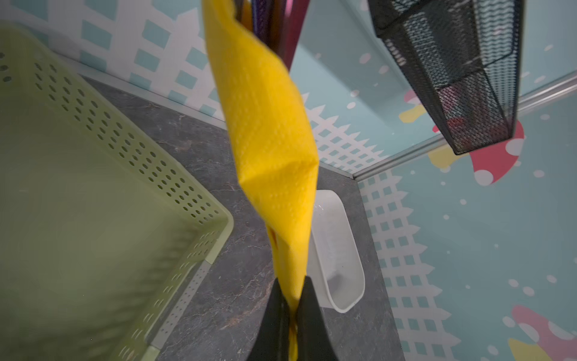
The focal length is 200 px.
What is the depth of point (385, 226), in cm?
78.1
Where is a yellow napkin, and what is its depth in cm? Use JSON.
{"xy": [273, 144], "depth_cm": 5.7}
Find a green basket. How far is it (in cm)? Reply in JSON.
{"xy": [111, 222], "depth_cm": 25.1}
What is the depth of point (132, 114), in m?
0.316
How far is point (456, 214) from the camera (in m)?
0.639
